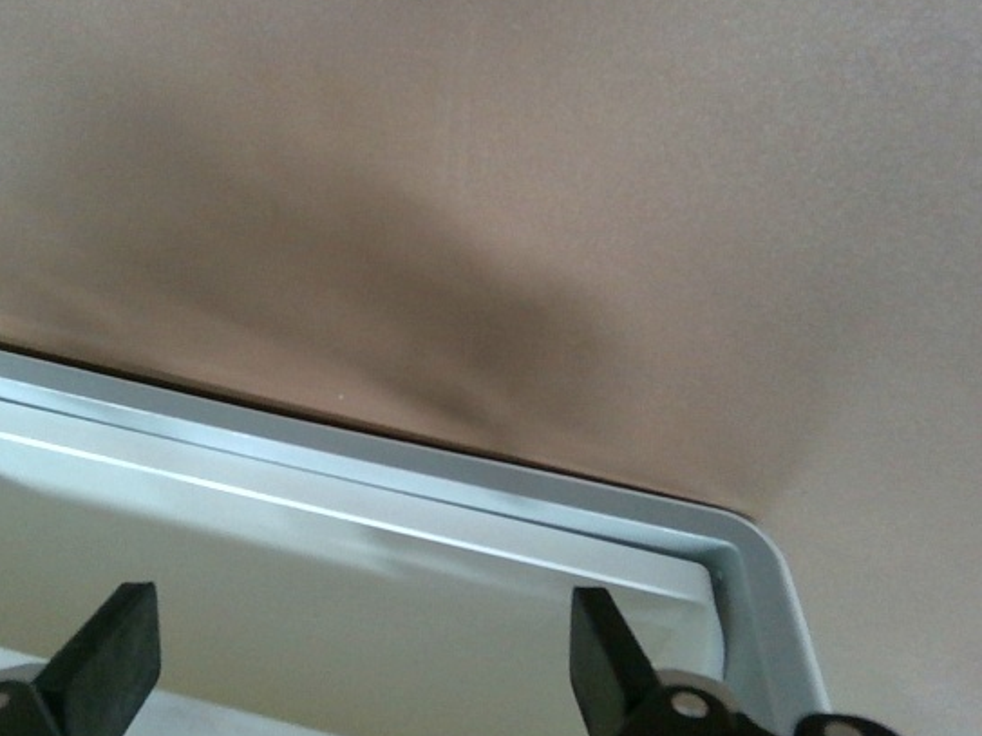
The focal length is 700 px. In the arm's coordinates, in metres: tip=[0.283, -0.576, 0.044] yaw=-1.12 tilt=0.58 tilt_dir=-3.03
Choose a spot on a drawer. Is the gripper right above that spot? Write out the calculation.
Drawer: pixel (369, 498)
Spot straight below the gripper: (364, 625)
Gap right in the image ≈ -0.008 m
Gap up in the image ≈ 0.004 m
Image right, in the arm's axes = (cos(yaw), sin(yaw)) = (cos(-1.12), sin(-1.12)) = (0.436, -0.900)
Image up, in the arm's axes = (-sin(yaw), cos(yaw)) = (0.900, 0.436)
Move = gap right × image right + gap up × image up = -0.008 × (0.436, -0.900) + 0.004 × (0.900, 0.436) = (0.000, 0.009) m
Goal = tip + move = (0.283, -0.576) + (0.000, 0.009) = (0.283, -0.567) m
Distance to move = √(0.000² + 0.009²) = 0.009 m
Lined up (within 0.02 m)? 0.009 < 0.02, so yes
